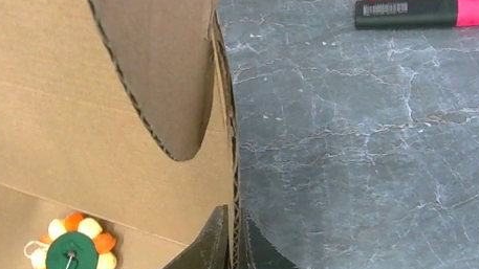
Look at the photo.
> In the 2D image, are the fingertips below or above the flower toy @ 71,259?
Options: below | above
above
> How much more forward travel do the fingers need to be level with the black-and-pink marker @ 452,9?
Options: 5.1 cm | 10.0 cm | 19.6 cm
19.6 cm
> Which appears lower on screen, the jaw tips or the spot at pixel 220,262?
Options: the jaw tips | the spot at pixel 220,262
the spot at pixel 220,262
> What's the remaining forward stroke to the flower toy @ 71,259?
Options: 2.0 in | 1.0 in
2.0 in
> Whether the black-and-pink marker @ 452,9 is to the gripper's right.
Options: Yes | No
Yes
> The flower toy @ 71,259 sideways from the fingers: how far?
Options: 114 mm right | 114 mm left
114 mm left
